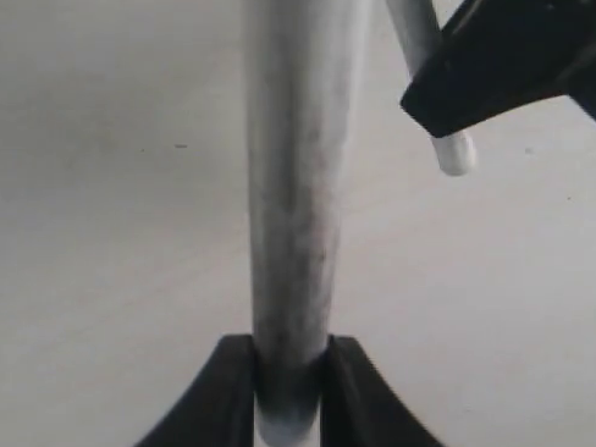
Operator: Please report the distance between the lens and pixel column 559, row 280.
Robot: I'd estimate 316 mm.
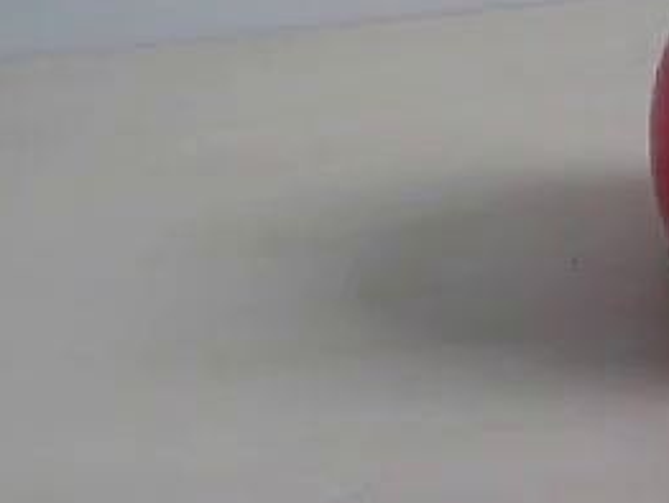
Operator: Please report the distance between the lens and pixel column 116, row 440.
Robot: I'd estimate 412 mm.
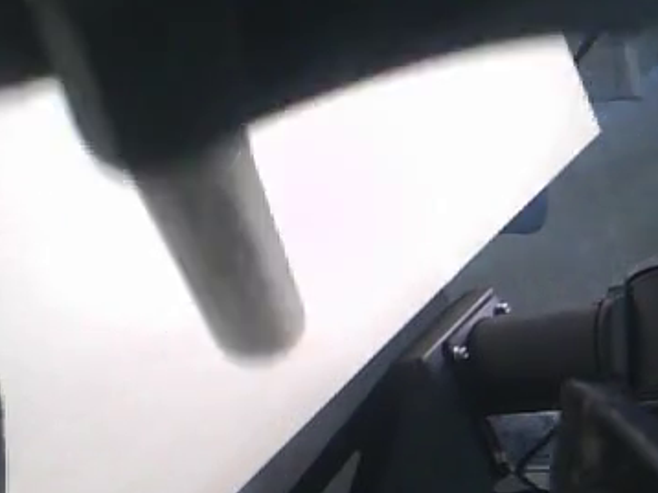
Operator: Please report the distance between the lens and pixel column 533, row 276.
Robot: I'd estimate 2436 mm.
